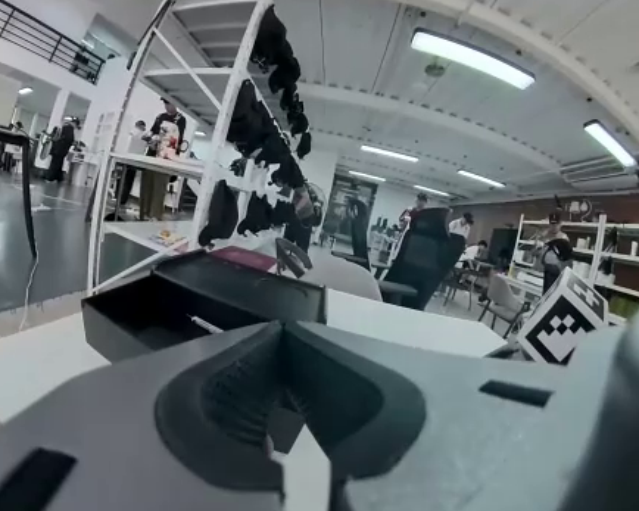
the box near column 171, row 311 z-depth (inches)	10.7
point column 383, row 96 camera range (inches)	109.2
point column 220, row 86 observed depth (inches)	28.9
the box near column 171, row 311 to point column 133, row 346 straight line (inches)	5.0
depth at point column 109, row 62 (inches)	101.8
